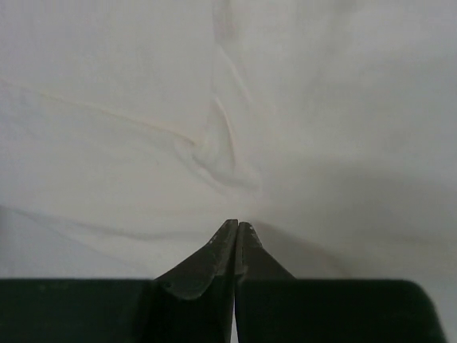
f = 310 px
Query: What's the approach-axis offset to the white cloth seen at (339, 124) from the fingertips? I need it in cm. No need to be exact. Digits only.
Result: 4
Query: Is the white cloth seen at (339, 124) left or right of the robot hand?
Result: right
